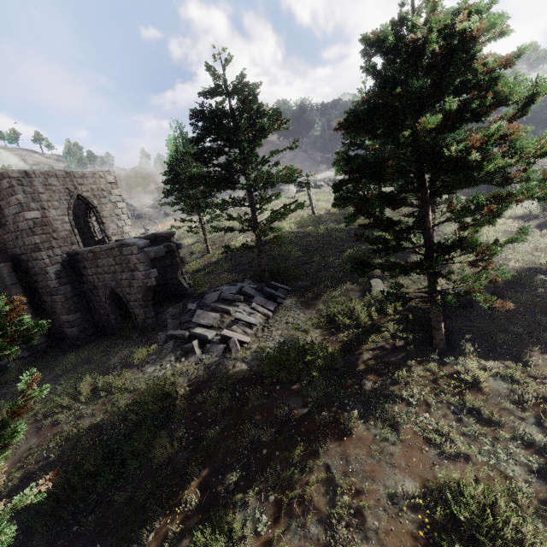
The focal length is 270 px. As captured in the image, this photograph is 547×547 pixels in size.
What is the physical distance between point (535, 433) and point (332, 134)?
6700cm

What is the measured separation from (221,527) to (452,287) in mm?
8306

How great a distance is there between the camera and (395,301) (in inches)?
330

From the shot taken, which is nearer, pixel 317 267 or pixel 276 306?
pixel 276 306

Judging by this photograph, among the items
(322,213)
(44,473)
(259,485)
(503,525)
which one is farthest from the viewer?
(322,213)

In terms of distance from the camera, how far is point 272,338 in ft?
36.9

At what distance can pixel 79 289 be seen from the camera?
1605cm

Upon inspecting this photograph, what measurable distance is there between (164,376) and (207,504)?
18.7ft

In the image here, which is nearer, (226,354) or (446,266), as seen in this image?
(226,354)

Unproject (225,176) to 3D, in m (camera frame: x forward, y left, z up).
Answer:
(13.23, 2.34, 4.69)

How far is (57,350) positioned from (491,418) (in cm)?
2012

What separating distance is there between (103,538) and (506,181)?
41.6 ft

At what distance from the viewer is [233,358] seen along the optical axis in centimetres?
1067

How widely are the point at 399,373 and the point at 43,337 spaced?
19.2 meters

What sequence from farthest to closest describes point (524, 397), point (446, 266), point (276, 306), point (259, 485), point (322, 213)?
point (322, 213), point (446, 266), point (276, 306), point (524, 397), point (259, 485)

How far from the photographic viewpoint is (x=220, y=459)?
708cm

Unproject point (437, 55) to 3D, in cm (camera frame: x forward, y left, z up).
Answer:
(605, -362, 483)

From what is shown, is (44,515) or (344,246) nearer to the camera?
(44,515)

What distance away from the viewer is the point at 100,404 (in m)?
10.7

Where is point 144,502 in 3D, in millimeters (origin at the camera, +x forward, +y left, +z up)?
(6734, 3167, -5651)

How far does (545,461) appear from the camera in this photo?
560cm

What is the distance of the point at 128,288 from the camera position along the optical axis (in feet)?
47.3

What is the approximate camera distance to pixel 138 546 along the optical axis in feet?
19.2
